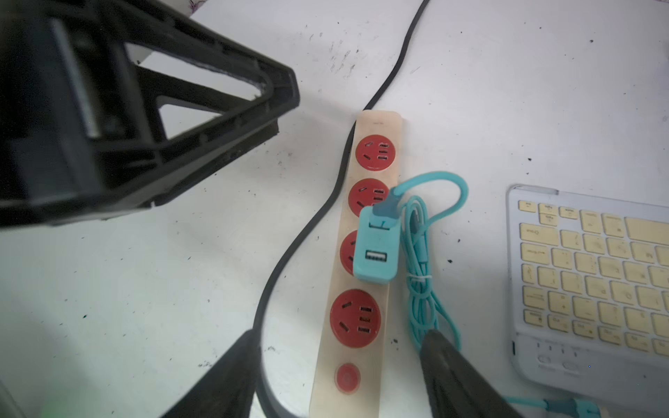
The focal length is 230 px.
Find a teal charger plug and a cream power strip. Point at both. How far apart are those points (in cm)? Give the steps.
Teal charger plug: pixel (377, 241), depth ~ 14.3 cm
Cream power strip: pixel (347, 379), depth ~ 15.9 cm
Difference across the image ~ 9.2 cm
Depth difference = 15.9 - 14.3 = 1.6 cm
Straight-line distance = sqrt(difference across the image**2 + depth difference**2) = sqrt(9.2**2 + 1.6**2) = 9.3 cm
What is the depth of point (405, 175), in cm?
24.7
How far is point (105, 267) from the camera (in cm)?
24.1
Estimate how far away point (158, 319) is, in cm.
21.6
